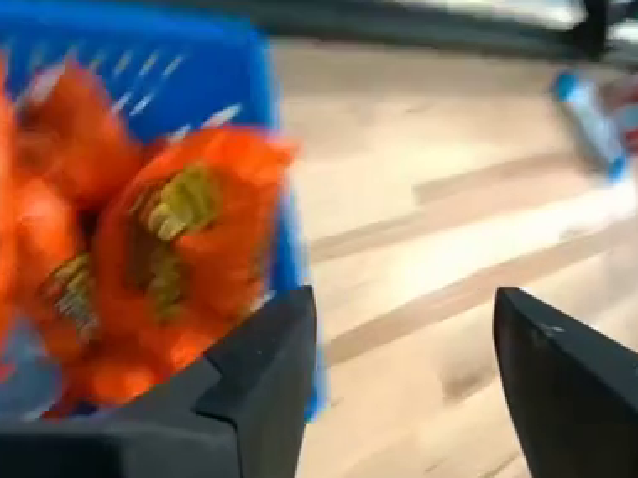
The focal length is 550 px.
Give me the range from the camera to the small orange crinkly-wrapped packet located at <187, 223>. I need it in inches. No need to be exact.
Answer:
5
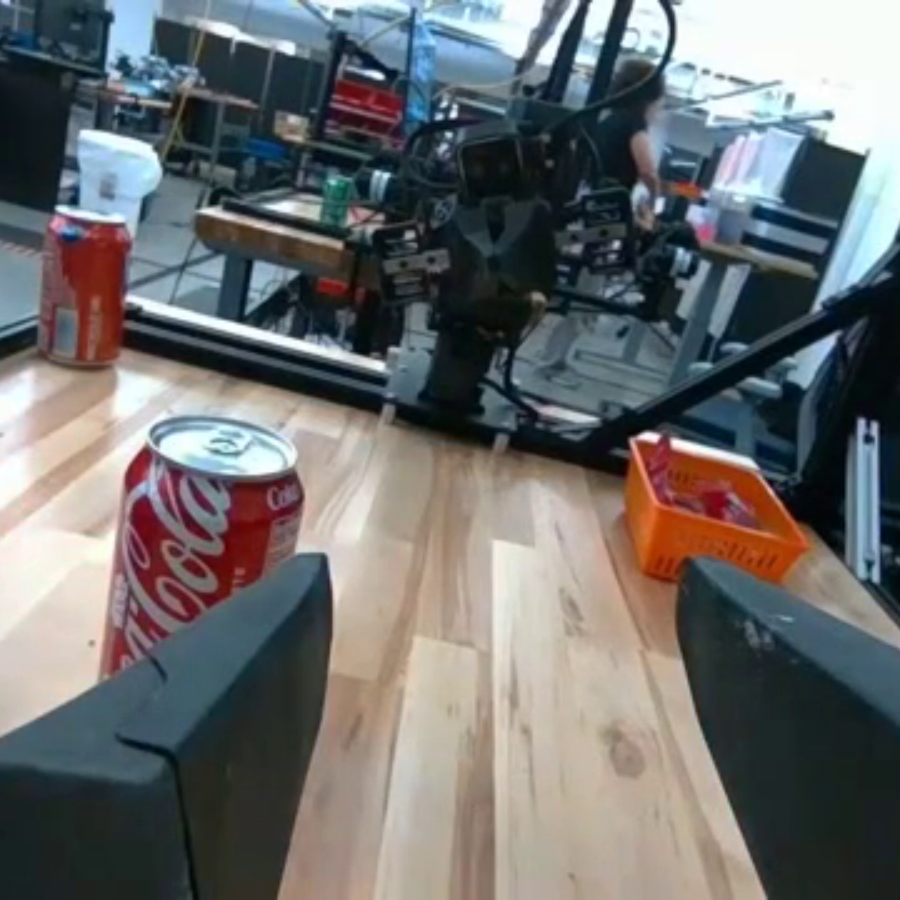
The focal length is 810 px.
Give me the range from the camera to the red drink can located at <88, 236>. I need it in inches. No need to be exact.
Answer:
25
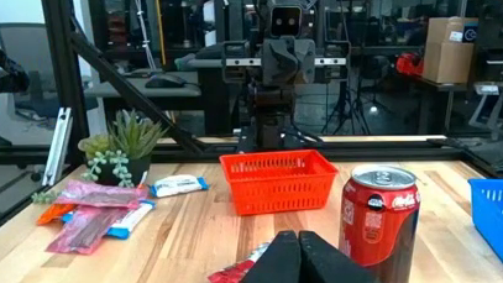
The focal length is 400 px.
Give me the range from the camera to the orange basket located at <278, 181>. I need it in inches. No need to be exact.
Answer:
21
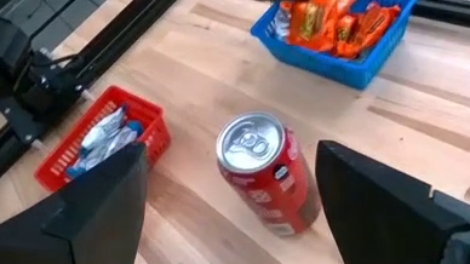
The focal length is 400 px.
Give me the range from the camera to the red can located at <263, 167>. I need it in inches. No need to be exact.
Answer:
11
